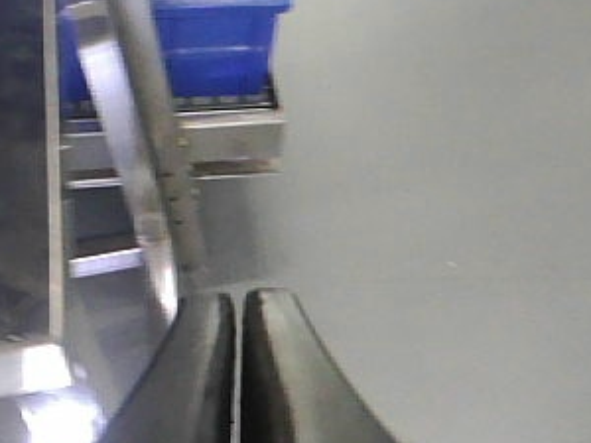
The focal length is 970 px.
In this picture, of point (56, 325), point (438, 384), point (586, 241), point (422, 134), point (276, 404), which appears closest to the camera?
point (276, 404)

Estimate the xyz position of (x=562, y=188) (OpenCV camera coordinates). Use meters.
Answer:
(0.391, -0.051, 1.467)

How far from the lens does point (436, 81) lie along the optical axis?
5.276ft

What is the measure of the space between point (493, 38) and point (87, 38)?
91.2 cm

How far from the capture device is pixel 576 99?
5.155 ft

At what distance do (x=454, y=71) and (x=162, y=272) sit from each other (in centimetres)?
61.6

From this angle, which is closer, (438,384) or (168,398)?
(168,398)

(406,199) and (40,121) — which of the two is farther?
(406,199)

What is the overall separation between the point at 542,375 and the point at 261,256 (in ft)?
1.339

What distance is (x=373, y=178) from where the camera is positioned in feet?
4.904

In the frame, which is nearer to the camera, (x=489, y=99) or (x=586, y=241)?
(x=586, y=241)

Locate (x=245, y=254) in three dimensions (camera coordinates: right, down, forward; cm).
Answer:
(-7.2, 4.8, 142.0)

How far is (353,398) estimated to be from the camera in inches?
3.60

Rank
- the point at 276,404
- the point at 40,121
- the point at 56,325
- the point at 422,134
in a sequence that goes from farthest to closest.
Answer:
1. the point at 422,134
2. the point at 40,121
3. the point at 56,325
4. the point at 276,404

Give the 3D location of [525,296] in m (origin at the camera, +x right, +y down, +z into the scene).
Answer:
(0.309, 0.099, 1.362)

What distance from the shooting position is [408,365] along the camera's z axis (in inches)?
51.46

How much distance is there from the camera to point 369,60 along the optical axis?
1.646m

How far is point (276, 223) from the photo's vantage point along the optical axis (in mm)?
1450

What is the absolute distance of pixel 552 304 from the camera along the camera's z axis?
135.3cm

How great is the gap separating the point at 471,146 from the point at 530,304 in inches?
11.23

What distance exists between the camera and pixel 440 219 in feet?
4.737

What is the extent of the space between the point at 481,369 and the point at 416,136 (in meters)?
0.404

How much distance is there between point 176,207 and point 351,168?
33.0 cm
